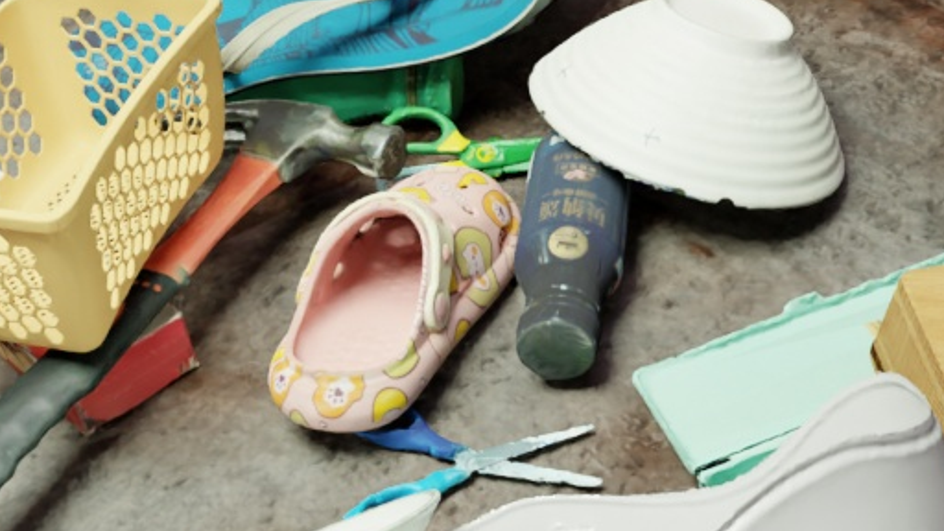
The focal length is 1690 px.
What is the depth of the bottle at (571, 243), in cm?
86.7
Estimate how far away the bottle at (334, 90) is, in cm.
101.2
